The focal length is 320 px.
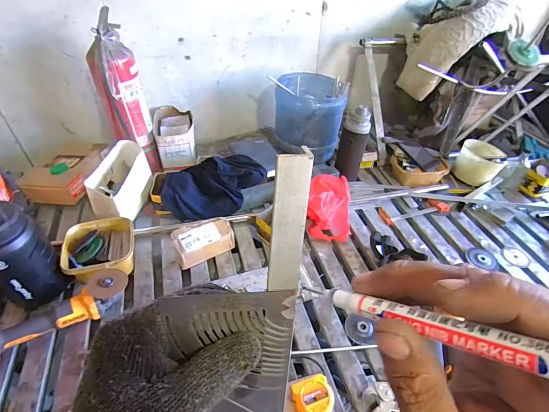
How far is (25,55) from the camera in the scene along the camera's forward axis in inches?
40.86

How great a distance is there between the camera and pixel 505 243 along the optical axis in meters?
1.014

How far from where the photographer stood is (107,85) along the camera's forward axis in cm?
94.3

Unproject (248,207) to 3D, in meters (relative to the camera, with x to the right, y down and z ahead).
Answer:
(-0.088, 0.005, 1.077)

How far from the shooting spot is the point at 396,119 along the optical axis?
1.569 metres

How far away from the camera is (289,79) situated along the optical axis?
1231mm

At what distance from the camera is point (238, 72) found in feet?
4.290

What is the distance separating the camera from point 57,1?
95.1cm

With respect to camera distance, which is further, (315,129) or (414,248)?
(315,129)

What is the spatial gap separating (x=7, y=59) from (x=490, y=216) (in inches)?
65.71

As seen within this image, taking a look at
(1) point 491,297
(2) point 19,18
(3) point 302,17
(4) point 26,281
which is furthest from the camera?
(3) point 302,17

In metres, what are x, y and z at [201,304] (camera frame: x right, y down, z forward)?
(-0.045, 0.061, 0.195)

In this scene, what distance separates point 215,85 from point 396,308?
131.7 centimetres

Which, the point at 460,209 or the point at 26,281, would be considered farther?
the point at 460,209

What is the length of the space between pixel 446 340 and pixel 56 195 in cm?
118.4

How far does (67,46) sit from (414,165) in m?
1.265

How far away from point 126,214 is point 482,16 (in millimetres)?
1412

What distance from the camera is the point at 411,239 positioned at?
101.6 cm

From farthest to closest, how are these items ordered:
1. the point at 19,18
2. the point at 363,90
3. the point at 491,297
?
1. the point at 363,90
2. the point at 19,18
3. the point at 491,297

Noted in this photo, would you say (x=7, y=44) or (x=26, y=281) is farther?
(x=7, y=44)

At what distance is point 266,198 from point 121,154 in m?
0.485

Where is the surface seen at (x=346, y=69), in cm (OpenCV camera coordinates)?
(32.1, -60.6, 140.6)

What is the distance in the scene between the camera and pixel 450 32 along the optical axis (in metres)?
1.165
